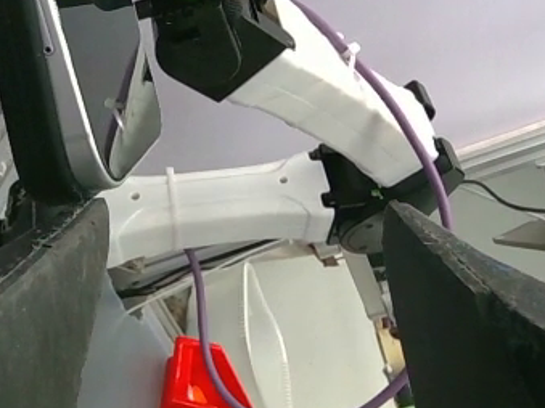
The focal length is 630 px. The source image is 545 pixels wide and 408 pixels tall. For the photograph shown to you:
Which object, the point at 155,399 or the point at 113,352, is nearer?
the point at 113,352

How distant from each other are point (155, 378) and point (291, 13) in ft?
2.121

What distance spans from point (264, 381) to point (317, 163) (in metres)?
0.866

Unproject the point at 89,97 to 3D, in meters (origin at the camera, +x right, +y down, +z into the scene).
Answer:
(-0.041, -0.024, 0.139)

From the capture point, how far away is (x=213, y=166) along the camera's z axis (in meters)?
0.833

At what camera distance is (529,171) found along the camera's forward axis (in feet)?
2.879

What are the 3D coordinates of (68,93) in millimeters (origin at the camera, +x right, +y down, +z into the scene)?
(-43, -23, 130)

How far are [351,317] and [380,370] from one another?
0.308 metres

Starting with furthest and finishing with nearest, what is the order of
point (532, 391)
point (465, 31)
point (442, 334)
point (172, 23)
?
1. point (465, 31)
2. point (172, 23)
3. point (442, 334)
4. point (532, 391)

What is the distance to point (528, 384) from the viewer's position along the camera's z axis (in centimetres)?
7.7

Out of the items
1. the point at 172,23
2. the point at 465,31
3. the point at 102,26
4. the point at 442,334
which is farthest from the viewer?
the point at 465,31

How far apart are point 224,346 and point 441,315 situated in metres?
1.087

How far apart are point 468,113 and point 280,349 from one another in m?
0.813

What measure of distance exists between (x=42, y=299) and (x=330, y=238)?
420 mm

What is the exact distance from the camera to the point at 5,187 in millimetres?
669

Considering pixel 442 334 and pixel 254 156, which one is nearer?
pixel 442 334

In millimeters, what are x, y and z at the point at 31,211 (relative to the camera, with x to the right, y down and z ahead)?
(-185, 5, 480)

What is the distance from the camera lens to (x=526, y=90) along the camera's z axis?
0.785m

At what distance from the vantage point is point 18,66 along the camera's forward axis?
12.7 cm

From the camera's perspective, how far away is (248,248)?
0.826 m

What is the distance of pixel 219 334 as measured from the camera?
1196mm

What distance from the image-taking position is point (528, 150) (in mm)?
805

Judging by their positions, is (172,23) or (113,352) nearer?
(172,23)
